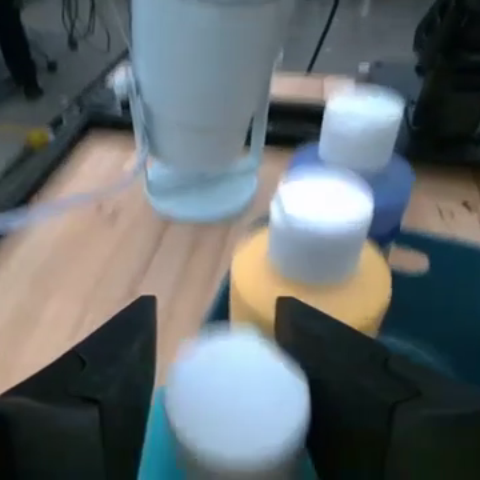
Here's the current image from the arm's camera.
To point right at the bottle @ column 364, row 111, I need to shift 6 cm to the right and 5 cm up.
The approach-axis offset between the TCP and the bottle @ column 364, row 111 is 6 cm.
